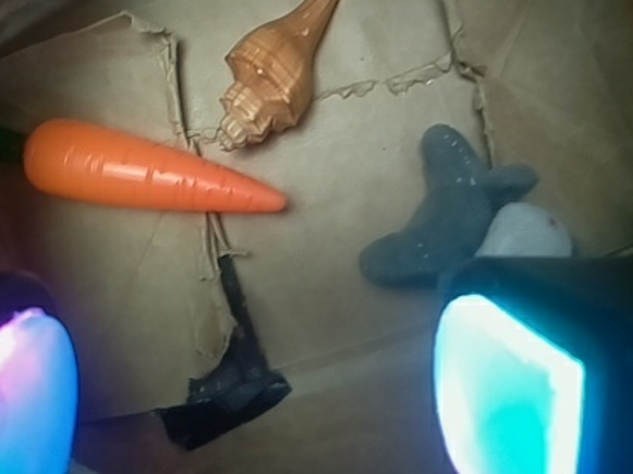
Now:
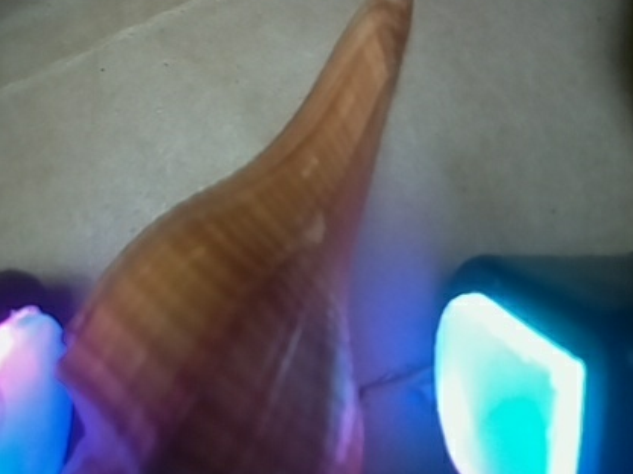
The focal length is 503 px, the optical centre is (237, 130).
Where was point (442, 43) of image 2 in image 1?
out of view
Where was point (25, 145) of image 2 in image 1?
[208, 5]
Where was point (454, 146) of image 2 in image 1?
[366, 15]
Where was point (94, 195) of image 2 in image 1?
[233, 24]
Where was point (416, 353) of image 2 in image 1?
[342, 85]
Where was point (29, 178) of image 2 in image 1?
[209, 17]
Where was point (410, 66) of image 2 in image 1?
out of view
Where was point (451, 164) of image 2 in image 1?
[363, 21]
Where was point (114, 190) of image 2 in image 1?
[240, 23]
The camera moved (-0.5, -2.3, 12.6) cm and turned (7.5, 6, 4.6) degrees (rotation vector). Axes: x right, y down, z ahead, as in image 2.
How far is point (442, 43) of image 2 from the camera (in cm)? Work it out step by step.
Same point in image 1: out of view, so can't triangulate
Estimated depth: about 7.2 cm
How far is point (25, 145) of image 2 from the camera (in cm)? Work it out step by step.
Same point in image 1: (208, 5)
Lens distortion: small
Corrected for the turn = (208, 5) rotated by (-7.5, -6, -4.6) degrees = (149, 77)
Shift in x = 149 - 25 = 124 px
Pixels from centre = 149 - 237 = -88 px
Depth = (focal length * move right - pixels from centre * move ahead) / shift = (503 * (-0.5) - (-88) * 12.6) / 124 = (-251.5 - (-1108.8)) / 124 = 857.3 / 124 = 6.9 cm
